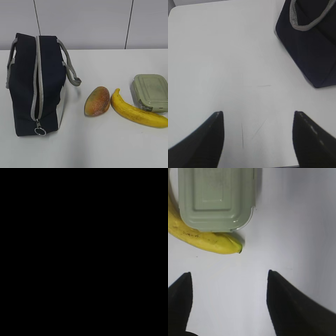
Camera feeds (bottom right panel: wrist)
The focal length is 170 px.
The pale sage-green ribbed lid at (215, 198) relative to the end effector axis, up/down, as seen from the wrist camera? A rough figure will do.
up 4 cm
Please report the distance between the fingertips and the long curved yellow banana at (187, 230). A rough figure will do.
17 cm
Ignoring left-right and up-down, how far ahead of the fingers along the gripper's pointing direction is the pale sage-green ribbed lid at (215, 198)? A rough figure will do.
13 cm
